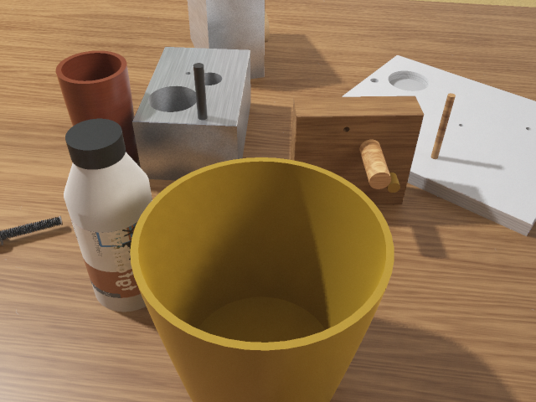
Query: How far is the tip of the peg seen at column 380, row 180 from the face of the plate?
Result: 3.9 cm
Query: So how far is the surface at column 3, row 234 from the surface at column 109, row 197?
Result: 14.9 cm
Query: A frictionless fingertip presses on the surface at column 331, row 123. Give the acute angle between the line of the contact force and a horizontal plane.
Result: 0°
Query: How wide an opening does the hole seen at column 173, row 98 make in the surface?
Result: 4.1 cm
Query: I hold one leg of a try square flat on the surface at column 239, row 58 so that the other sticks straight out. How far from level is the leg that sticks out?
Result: 90°
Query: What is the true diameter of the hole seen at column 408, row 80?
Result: 4.3 cm
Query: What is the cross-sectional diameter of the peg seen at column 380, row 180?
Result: 1.5 cm
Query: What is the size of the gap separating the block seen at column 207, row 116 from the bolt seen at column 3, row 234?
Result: 7.7 cm
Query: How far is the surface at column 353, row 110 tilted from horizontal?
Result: 0°
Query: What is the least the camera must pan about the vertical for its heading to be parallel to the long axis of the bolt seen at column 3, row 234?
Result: 67°
